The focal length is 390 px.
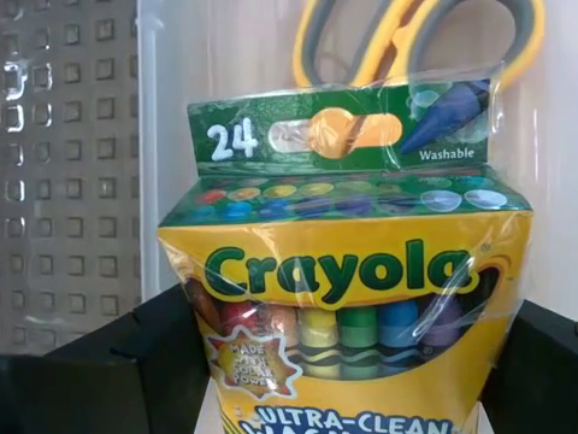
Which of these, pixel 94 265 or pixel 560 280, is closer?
pixel 560 280

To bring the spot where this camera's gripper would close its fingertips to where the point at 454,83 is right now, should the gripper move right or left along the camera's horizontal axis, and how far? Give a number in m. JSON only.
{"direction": "right", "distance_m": 0.021}

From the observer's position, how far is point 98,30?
17.2cm

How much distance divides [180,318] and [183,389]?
0.02m

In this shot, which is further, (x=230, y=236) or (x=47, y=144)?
(x=47, y=144)

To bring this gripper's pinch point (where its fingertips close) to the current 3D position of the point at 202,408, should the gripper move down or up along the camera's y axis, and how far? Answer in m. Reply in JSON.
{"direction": "down", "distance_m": 0.045}

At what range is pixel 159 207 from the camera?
0.543 ft

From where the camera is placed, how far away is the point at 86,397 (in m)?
0.05

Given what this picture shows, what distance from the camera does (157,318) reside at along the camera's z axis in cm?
7.4

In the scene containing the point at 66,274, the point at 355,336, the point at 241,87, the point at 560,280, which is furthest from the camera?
the point at 66,274

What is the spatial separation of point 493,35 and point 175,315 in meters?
0.13

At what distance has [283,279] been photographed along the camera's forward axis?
7.5 centimetres

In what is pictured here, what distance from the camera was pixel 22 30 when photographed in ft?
0.58

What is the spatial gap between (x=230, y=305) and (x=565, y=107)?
0.417 ft

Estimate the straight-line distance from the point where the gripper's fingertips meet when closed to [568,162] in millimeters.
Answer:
90

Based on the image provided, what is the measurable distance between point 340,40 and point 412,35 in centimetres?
2.5

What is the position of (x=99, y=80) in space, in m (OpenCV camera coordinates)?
(-0.082, -0.059, 0.172)

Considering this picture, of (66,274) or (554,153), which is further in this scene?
(66,274)

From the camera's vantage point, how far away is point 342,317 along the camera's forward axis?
0.246 feet

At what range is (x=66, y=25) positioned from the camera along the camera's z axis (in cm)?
17.5

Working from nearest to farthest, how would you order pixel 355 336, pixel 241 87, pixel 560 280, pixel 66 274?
pixel 355 336 < pixel 560 280 < pixel 241 87 < pixel 66 274

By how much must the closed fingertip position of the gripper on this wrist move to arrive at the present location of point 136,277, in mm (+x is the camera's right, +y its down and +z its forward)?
(-80, 6, 61)

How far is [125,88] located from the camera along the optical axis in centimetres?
17.0

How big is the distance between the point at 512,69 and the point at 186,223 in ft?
0.37

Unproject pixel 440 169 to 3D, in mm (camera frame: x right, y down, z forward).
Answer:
(34, -11, 86)

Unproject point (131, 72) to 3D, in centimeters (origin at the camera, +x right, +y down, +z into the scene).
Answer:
(-6.7, -6.1, 16.9)
